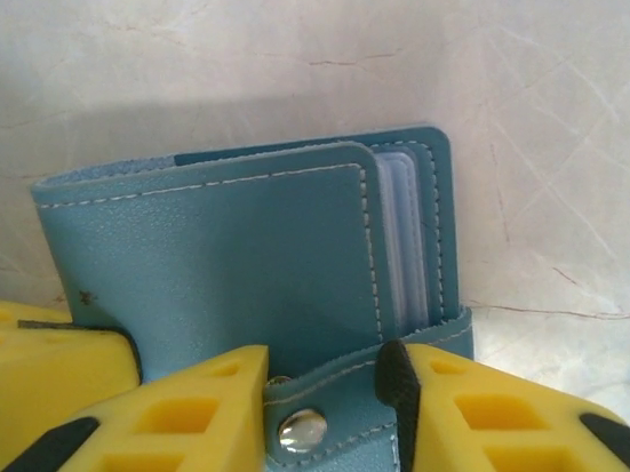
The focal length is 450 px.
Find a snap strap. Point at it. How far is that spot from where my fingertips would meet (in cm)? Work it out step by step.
Where the fingertips would meet: at (335, 368), depth ≈ 9.3 cm
Snap strap: at (311, 413), depth ≈ 8.1 cm
Forward = object depth - fingertip depth = 8.1 - 9.3 = -1.2 cm
Right of the fingertips ≈ -0.5 cm
Down from the fingertips ≈ 0.4 cm
Distance = √(forward² + right² + down²) = √((-1.2)² + (-0.5)² + 0.4²) = 1.4 cm
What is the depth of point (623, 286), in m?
0.099
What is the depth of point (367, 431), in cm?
8.7
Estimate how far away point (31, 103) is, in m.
0.097
